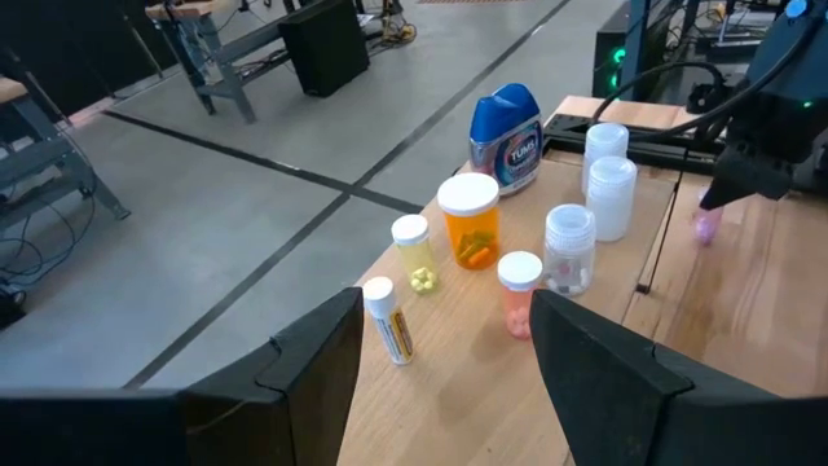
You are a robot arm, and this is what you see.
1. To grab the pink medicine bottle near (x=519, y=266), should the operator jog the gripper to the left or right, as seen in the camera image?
Right.
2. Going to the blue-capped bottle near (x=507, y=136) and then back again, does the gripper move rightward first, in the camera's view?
Yes.
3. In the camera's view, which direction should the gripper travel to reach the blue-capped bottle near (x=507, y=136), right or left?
Right.
